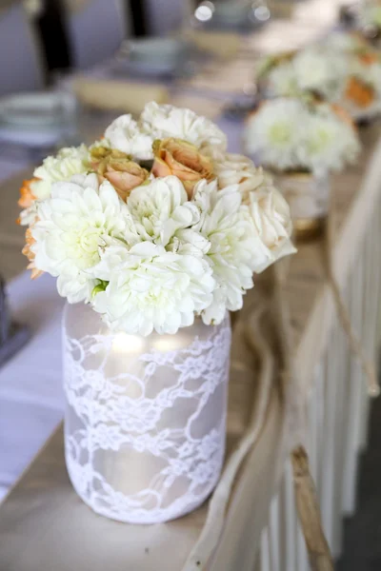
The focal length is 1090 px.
Looking at this picture, how long is the peach rose seen at x=181, y=162? Use a full sentence.
Answer:
The real-world length of the peach rose seen at x=181, y=162 comes to approximately 4.3 centimeters.
will need to grip the white flower cluster seen at x=155, y=223, how wide is it
Use a full sentence.
Answer:
The true width of the white flower cluster seen at x=155, y=223 is 16.6 centimeters.
Please work out how wide the white lace wrap seen at x=145, y=417 is. Use a full sentence.
Answer:
For the white lace wrap seen at x=145, y=417, the width is 10.7 centimeters.
